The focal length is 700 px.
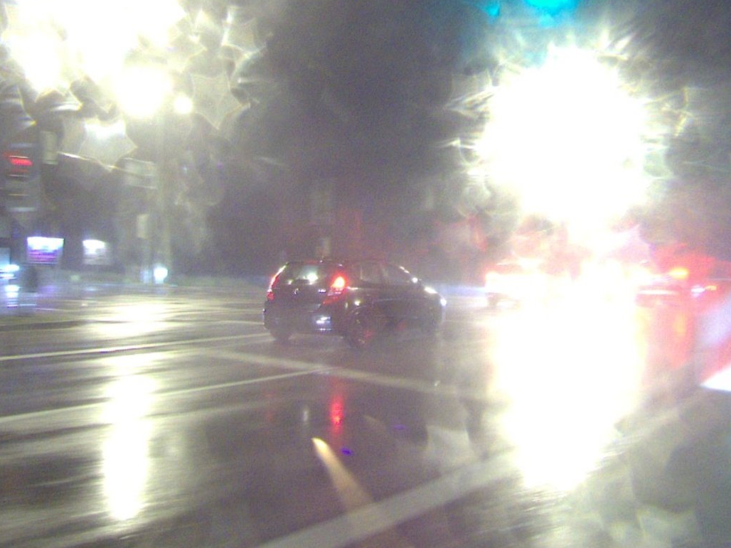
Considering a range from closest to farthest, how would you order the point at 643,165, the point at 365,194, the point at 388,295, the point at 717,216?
the point at 643,165 → the point at 365,194 → the point at 388,295 → the point at 717,216

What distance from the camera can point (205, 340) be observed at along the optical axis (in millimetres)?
11044

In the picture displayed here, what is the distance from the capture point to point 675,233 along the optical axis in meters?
5.62

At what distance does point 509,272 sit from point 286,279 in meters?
12.2

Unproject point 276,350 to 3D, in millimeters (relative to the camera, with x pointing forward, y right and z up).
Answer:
(10250, -1328, -1079)

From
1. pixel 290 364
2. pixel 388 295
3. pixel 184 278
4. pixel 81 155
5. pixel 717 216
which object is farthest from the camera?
pixel 184 278

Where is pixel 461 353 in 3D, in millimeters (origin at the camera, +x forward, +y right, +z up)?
(10787, 1376, -1122)

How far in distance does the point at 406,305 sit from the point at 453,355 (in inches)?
102

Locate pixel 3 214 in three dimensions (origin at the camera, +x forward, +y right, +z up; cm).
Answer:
(1300, -720, 113)

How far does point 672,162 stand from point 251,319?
6.91 meters

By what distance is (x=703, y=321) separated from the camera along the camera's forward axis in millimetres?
5579

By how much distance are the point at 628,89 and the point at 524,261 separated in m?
16.6

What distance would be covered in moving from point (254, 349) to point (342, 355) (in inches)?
51.0

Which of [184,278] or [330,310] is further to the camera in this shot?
[184,278]

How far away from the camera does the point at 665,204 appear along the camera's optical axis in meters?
5.61

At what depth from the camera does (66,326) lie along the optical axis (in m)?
12.1

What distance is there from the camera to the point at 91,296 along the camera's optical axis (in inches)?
838

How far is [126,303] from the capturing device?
17.9 metres

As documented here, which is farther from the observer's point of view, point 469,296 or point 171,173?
point 171,173

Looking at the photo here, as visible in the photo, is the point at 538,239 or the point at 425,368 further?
the point at 538,239

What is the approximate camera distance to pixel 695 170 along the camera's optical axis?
5.51m

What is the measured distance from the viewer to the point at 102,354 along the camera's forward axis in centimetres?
910

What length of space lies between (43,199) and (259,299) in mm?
42338
